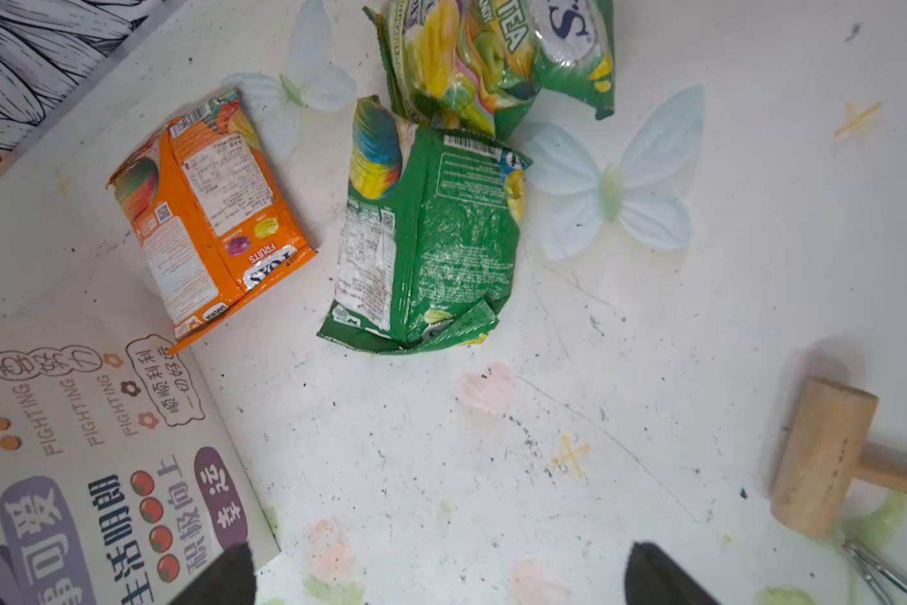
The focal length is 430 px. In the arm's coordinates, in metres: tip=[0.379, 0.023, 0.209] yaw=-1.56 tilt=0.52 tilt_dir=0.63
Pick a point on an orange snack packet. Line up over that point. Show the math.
Orange snack packet: pixel (197, 195)
Where the gripper would land: (531, 388)
Gap right in the picture ≈ -0.234 m
Gap up in the picture ≈ 0.126 m
Picture right, in the arm's axes = (cos(yaw), sin(yaw)) = (cos(-1.56), sin(-1.56)) = (0.011, -1.000)
Picture up, in the arm's axes = (-sin(yaw), cos(yaw)) = (1.000, 0.011)
Move = gap right × picture right + gap up × picture up = -0.234 × (0.011, -1.000) + 0.126 × (1.000, 0.011) = (0.123, 0.235) m
New position = tip + move = (0.379, 0.023) + (0.123, 0.235) = (0.502, 0.258) m
Distance to move = √(0.123² + 0.235²) = 0.265 m
Already lined up (within 0.02 m)? 0.265 ≥ 0.02, so no
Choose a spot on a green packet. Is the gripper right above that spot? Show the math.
Green packet: pixel (437, 188)
Where the gripper would land: (531, 388)
Gap right in the picture ≈ -0.045 m
Gap up in the picture ≈ 0.111 m
Picture right, in the arm's axes = (cos(yaw), sin(yaw)) = (cos(-1.56), sin(-1.56)) = (0.011, -1.000)
Picture up, in the arm's axes = (-sin(yaw), cos(yaw)) = (1.000, 0.011)
Move = gap right × picture right + gap up × picture up = -0.045 × (0.011, -1.000) + 0.111 × (1.000, 0.011) = (0.111, 0.046) m
New position = tip + move = (0.379, 0.023) + (0.111, 0.046) = (0.490, 0.069) m
Distance to move = √(0.111² + 0.046²) = 0.120 m
Lined up (within 0.02 m)? 0.120 ≥ 0.02, so no
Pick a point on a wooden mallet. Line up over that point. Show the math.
Wooden mallet: pixel (823, 458)
Where the gripper would land: (531, 388)
Gap right in the picture ≈ 0.147 m
Gap up in the picture ≈ -0.020 m
Picture right, in the arm's axes = (cos(yaw), sin(yaw)) = (cos(-1.56), sin(-1.56)) = (0.011, -1.000)
Picture up, in the arm's axes = (-sin(yaw), cos(yaw)) = (1.000, 0.011)
Move = gap right × picture right + gap up × picture up = 0.147 × (0.011, -1.000) + (-0.020) × (1.000, 0.011) = (-0.018, -0.147) m
New position = tip + move = (0.379, 0.023) + (-0.018, -0.147) = (0.361, -0.124) m
Distance to move = √((-0.018)² + (-0.147)²) = 0.148 m
Already lined up (within 0.02 m)? 0.148 ≥ 0.02, so no
